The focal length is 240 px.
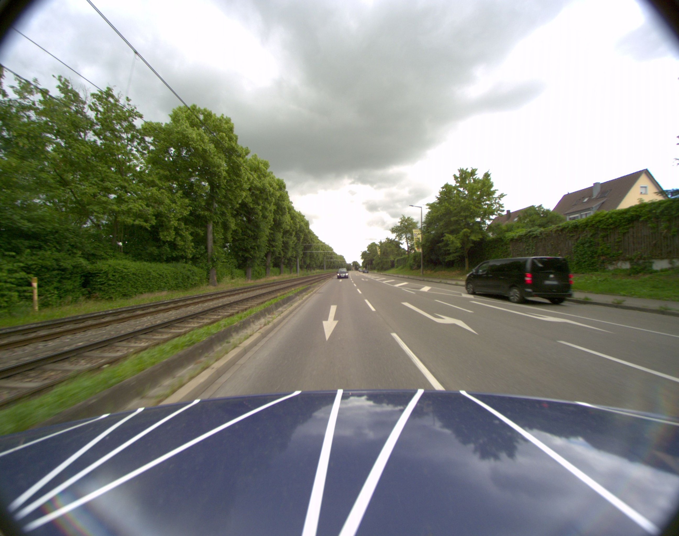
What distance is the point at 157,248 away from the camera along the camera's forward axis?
63.1 feet

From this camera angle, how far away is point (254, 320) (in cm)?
647

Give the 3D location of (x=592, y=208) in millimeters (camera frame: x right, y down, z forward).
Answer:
(36018, -8876, 34125)

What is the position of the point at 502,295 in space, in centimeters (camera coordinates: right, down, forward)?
(701, 107, 1032)

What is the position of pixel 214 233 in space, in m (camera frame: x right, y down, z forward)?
(-11.67, -3.42, 21.95)

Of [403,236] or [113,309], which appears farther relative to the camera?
[403,236]

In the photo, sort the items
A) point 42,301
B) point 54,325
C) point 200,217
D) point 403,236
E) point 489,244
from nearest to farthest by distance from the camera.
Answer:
point 54,325, point 42,301, point 200,217, point 489,244, point 403,236

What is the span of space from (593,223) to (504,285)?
30.9ft

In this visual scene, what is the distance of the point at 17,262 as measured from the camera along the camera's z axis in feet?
31.8

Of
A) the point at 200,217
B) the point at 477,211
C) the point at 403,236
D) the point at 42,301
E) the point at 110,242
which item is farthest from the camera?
the point at 403,236

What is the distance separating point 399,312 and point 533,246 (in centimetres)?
1664

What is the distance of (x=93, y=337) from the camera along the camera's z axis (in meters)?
6.86

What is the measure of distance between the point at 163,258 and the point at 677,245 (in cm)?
2887

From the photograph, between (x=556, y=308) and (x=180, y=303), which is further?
(x=180, y=303)

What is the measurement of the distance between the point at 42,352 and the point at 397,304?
10790mm

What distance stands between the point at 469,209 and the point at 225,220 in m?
25.4

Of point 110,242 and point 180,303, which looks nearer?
point 180,303

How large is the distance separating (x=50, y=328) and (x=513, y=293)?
1636 cm

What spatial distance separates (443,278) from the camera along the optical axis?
2893 centimetres

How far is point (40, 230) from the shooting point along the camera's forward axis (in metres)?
10.3

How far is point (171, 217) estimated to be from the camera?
16.3 metres

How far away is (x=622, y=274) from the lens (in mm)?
12606

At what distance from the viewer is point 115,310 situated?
10878 millimetres
